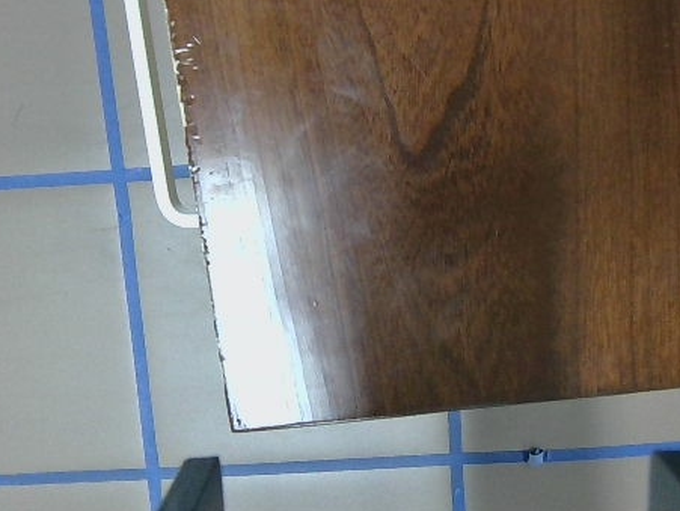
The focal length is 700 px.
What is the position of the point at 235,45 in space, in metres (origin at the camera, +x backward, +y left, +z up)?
(-0.299, 0.045, 0.090)

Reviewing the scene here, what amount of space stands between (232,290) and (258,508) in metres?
0.321

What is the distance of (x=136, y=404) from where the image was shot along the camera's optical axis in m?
0.568

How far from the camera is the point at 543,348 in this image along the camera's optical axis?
1.011 feet

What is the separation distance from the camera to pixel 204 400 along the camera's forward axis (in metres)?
0.562

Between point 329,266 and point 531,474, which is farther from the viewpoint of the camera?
point 531,474

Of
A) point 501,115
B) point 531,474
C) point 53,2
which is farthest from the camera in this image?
point 531,474

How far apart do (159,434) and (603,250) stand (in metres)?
0.402

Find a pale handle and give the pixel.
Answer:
(137,65)

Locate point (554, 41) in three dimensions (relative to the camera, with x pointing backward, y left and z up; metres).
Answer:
(-0.286, -0.090, 0.090)

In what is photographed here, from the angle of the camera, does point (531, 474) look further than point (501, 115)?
Yes

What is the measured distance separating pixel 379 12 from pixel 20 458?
481 millimetres

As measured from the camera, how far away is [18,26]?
519 mm

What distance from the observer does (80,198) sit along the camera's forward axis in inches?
21.24

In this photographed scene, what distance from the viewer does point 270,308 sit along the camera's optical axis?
317 mm

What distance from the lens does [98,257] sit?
0.547 m

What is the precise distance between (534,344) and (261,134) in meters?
0.152

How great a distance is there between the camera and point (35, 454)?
0.583 metres
